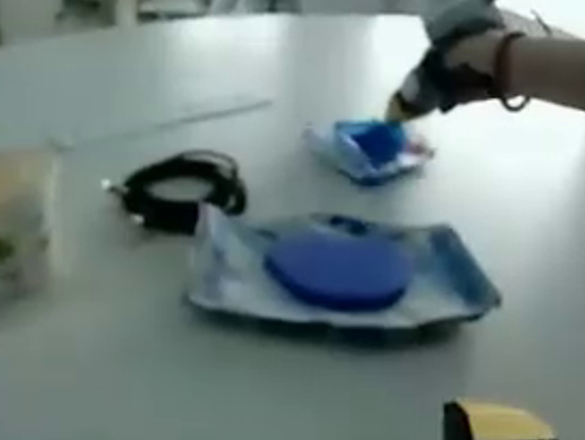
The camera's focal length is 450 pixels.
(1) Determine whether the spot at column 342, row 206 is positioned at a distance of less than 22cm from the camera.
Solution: No
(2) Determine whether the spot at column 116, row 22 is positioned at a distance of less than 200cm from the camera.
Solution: No
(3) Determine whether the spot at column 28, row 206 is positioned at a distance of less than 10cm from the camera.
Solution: No
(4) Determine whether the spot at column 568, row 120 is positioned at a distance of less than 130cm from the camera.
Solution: Yes
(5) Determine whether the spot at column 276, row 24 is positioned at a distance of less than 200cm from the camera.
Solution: Yes
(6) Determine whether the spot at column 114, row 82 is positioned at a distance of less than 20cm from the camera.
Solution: No
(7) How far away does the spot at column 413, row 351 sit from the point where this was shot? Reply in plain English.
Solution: Maybe 27.3cm.
